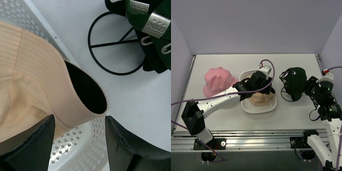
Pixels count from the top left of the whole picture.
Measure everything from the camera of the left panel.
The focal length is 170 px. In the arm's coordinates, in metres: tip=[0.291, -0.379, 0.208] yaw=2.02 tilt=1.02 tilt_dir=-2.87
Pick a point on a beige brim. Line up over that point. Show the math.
Beige brim: at (5, 76)
Spot straight below the gripper: (68, 117)
Offset right in the picture ~ -0.081 m
Offset up in the picture ~ 0.055 m
Picture right, in the arm's axes = (cos(yaw), sin(yaw)) = (cos(2.02), sin(2.02)) = (-0.434, 0.901)
Picture up, in the arm's axes = (-sin(yaw), cos(yaw)) = (-0.901, -0.434)
Move = offset right * picture right + offset up * picture up = -0.081 * (-0.434, 0.901) + 0.055 * (-0.901, -0.434) = (-0.014, -0.097) m
Goal = tip + move = (0.291, -0.379) + (-0.014, -0.097) = (0.277, -0.476) m
Length of the move = sqrt((-0.014)**2 + (-0.097)**2) = 0.098 m
Lined up before moving (within 0.02 m)? 0.098 >= 0.02, so no
